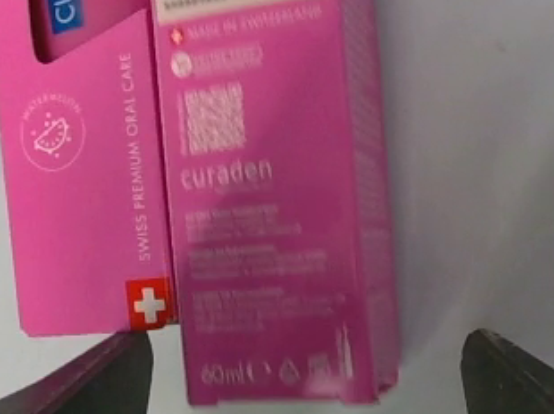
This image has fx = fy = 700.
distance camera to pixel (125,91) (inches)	5.5
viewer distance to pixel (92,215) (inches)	5.6
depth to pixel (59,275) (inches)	5.6
